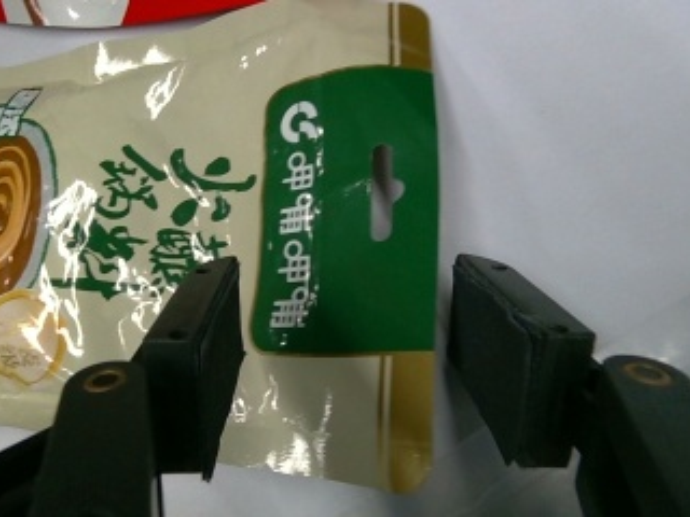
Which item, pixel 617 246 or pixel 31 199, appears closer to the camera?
pixel 617 246

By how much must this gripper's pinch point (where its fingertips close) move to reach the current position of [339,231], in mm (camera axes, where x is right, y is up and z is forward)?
(-1, 13, 2)

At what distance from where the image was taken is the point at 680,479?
0.050 m

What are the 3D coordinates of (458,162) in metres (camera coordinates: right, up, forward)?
(0.029, 0.025, 0.123)

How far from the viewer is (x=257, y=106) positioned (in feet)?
0.451

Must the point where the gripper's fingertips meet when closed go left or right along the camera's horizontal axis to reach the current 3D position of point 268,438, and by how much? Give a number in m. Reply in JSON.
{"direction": "left", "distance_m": 0.018}

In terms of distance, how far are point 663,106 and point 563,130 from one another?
0.021 metres

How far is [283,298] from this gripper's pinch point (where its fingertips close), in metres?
0.016

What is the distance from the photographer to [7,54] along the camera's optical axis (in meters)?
0.174

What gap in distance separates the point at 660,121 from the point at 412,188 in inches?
2.34

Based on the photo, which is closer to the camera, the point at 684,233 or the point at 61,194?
the point at 684,233

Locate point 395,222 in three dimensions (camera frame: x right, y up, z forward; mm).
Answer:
(11, 8, 110)

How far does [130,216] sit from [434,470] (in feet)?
0.348

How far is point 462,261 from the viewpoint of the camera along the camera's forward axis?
104mm

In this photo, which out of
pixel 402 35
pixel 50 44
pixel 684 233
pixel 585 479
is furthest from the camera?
pixel 50 44

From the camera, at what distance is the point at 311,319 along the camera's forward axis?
111 mm

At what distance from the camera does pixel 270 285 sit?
12.0 centimetres

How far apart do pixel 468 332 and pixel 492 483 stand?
40 mm

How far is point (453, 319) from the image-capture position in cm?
9.4

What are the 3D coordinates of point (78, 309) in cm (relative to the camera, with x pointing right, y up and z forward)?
(-7.6, -1.5, 12.8)

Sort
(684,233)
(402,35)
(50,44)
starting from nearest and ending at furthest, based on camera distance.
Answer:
(684,233)
(402,35)
(50,44)

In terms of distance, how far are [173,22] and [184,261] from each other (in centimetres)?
8.7

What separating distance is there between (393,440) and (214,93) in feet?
0.371

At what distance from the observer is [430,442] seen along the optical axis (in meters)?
0.091

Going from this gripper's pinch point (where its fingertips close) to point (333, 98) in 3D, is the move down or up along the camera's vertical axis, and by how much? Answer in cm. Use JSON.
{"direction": "up", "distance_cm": 4.9}

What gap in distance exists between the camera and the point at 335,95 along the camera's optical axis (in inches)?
4.92

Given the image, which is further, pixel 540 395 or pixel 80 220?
pixel 80 220
